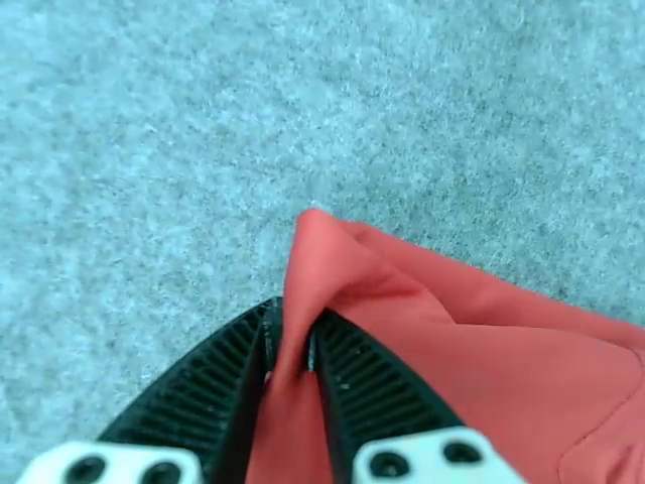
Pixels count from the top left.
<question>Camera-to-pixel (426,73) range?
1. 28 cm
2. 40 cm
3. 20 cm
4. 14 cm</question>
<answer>4. 14 cm</answer>
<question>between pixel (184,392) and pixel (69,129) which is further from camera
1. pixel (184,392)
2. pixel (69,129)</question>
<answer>2. pixel (69,129)</answer>
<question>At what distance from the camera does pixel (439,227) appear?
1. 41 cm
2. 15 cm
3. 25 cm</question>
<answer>2. 15 cm</answer>
